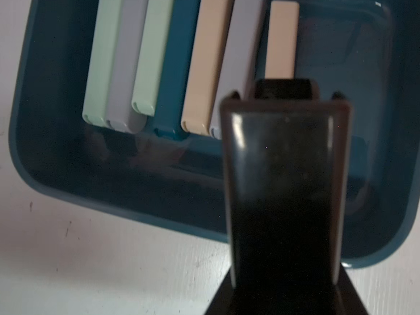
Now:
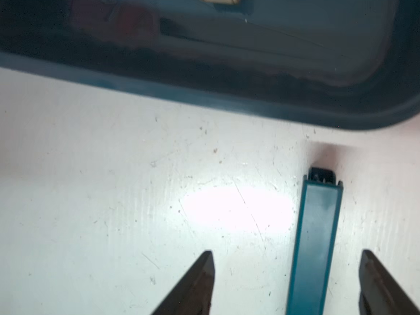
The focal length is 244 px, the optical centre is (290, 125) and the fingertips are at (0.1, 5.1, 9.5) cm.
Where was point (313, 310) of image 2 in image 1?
out of view
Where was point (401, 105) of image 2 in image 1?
[374, 254]
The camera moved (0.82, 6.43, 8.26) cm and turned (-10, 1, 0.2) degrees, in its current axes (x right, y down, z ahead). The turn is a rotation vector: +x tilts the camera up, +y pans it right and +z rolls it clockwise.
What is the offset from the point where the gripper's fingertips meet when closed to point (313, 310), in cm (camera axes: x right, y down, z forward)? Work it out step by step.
In image 1: out of view, so can't triangulate
Estimated depth ~ 17.5 cm
Right of the camera ~ 1.7 cm
Down from the camera ~ 12.4 cm
From the fingertips = (right, down, depth) - fingertips = (1.7, 12.4, 17.5) - (0.1, 5.1, 9.5) = (1.6, 7.3, 8.0) cm
Between the fingers? no
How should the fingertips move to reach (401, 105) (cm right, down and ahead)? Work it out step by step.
In image 1: (374, 254)
Lens distortion: small, but non-square pixels can throw off triangulation
Estimated depth ~ 11.5 cm
Right of the camera = (x - centre x) * depth / focal length = (401 - 290) * 11.5 / 244 = 5.2 cm
Down from the camera = (y - centre y) * depth / focal length = (105 - 125) * 11.5 / 244 = -0.9 cm
From the fingertips = (right, down, depth) - fingertips = (5.2, -0.9, 11.5) - (0.1, 5.1, 9.5) = (5.1, -6.0, 2.0) cm
Between the fingers? no
